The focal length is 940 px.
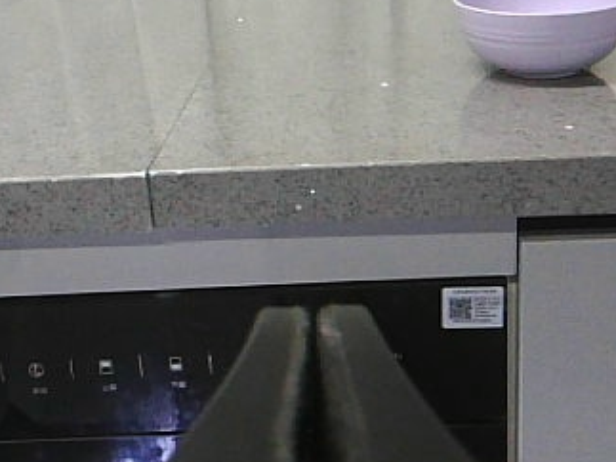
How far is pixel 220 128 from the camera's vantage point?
65.4 cm

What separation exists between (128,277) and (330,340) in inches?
21.09

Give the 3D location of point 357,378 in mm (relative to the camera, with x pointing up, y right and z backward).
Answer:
(-15, 5, -99)

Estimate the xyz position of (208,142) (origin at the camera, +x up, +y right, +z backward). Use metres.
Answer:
(0.059, -0.066, -0.630)

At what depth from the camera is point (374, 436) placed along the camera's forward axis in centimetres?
8.9

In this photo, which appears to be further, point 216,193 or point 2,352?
point 2,352

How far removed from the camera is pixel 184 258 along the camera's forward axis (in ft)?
2.042

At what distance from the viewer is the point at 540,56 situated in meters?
0.676

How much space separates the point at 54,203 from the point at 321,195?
0.165 m

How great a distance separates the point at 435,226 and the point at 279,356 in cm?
50.8

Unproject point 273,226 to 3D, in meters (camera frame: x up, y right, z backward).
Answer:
(0.003, -0.021, -0.600)

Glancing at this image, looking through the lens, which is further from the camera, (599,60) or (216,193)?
(599,60)

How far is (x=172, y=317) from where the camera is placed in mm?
646

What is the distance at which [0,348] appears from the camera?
2.166 feet

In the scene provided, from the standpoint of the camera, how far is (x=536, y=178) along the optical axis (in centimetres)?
57.5

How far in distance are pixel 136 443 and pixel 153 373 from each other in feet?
0.196

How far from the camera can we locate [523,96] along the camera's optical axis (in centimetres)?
67.7

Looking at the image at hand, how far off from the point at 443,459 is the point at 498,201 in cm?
50.9

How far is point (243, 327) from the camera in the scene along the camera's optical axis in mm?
648

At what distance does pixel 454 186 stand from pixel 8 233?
0.279 m

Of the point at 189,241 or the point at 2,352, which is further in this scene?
the point at 2,352

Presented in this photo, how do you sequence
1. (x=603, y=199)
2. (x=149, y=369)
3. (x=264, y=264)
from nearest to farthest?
(x=603, y=199)
(x=264, y=264)
(x=149, y=369)

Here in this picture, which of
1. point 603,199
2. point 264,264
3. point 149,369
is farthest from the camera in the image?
point 149,369
